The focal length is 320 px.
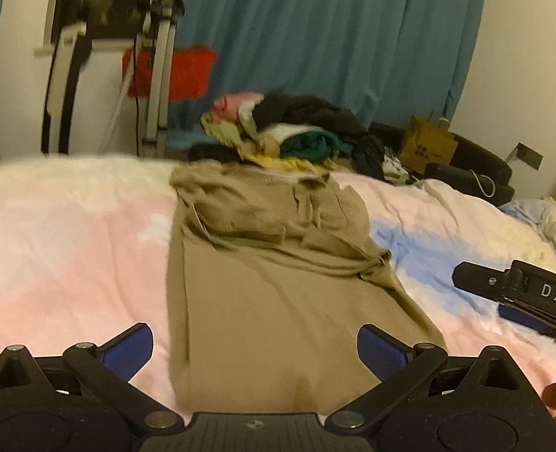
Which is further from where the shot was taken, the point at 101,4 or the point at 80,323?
the point at 101,4

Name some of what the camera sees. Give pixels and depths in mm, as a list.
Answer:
- tan long-sleeved garment [278,276]: 330 mm
- bed [18,260]: 251 mm
- garment steamer stand [159,66]: 830 mm

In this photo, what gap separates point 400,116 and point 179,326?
6.024 feet

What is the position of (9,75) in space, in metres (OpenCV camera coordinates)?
(-1.327, -0.809, 1.032)

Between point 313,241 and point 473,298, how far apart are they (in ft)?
0.923

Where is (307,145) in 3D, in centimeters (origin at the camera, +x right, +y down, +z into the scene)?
(11.7, -31.0, 119.7)

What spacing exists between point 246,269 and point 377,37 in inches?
64.00

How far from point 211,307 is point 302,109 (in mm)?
1052

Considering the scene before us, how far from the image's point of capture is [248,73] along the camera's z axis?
141.4cm

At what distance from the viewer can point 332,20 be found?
132.7cm

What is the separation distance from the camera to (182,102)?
1327 mm

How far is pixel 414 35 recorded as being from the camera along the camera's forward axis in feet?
4.771

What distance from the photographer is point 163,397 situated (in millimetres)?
196

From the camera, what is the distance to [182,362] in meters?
0.220

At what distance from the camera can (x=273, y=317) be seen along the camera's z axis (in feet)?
0.937

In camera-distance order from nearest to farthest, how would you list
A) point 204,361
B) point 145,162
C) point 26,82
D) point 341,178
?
point 204,361, point 145,162, point 341,178, point 26,82

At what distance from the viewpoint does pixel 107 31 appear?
4.008 feet

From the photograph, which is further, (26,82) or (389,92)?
(389,92)
